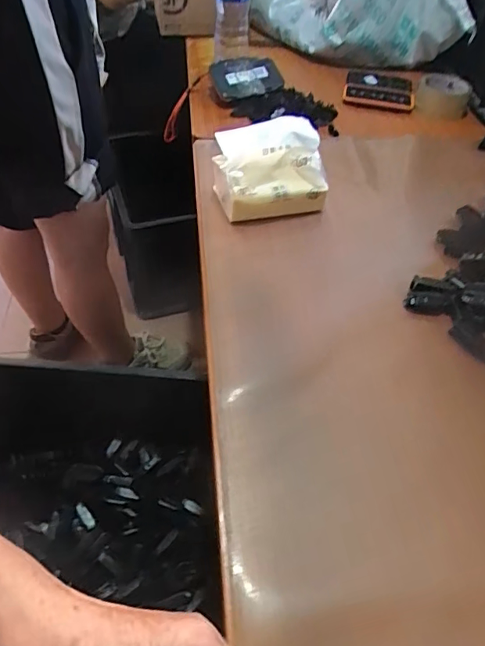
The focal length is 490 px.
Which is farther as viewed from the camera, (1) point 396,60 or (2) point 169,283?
(2) point 169,283

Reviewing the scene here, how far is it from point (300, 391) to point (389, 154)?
504 mm

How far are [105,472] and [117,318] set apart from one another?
1.052 ft

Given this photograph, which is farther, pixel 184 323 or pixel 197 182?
pixel 184 323

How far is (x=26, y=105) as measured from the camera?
0.627m

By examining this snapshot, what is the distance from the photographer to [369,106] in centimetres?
95.6

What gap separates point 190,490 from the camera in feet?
3.046

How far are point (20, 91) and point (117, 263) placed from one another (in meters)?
0.740

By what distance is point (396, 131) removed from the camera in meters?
0.883

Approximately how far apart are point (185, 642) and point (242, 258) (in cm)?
46.2

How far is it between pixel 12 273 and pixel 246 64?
0.652m

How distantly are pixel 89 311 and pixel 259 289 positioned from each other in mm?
564

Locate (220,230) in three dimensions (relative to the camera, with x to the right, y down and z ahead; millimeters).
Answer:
(-29, -124, 656)

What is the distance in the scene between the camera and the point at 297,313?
547mm

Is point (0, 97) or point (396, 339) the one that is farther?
point (0, 97)

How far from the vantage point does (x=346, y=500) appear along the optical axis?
41.5cm

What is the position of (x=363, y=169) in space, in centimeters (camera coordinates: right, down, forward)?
(19.0, -24.2, 77.4)

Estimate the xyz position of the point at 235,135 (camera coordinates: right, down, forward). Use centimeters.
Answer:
(-1.1, -26.7, 70.0)

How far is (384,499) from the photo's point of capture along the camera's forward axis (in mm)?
421

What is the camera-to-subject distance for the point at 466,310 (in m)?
0.552

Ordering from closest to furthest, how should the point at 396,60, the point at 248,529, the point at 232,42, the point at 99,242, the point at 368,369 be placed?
the point at 248,529, the point at 368,369, the point at 99,242, the point at 232,42, the point at 396,60

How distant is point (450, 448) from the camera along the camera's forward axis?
458 mm

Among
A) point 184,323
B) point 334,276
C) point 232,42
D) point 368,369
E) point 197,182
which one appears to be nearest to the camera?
point 368,369
